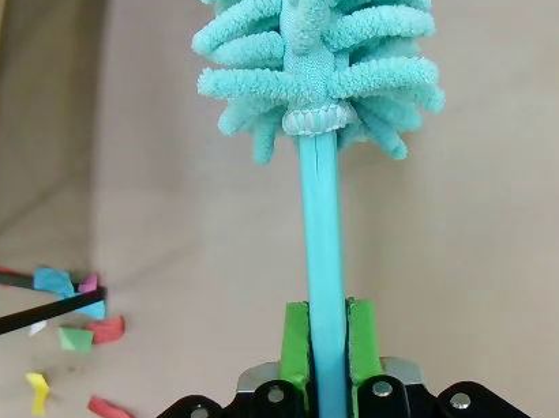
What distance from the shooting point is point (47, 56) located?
41.5cm

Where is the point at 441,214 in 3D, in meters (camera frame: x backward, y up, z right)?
(-0.352, -0.005, 0.119)

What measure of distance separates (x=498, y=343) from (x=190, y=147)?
28.5 cm

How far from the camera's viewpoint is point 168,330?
39.4 centimetres

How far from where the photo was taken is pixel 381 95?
0.115 m

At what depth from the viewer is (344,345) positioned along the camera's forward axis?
125 millimetres

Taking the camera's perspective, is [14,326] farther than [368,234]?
No

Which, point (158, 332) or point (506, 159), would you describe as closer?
point (506, 159)

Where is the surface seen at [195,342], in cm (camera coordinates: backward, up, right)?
(-39.0, -10.9, -6.8)

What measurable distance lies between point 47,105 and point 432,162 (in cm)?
33.9

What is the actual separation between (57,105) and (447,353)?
0.391m

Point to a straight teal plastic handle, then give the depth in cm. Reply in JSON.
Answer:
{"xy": [322, 249], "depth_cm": 12.2}

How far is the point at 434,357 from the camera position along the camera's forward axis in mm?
354

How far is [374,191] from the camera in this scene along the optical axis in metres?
0.361

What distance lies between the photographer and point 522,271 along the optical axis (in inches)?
13.38

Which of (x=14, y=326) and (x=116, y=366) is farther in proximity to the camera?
(x=116, y=366)

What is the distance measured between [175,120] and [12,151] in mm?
174

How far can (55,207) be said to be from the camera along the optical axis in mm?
414
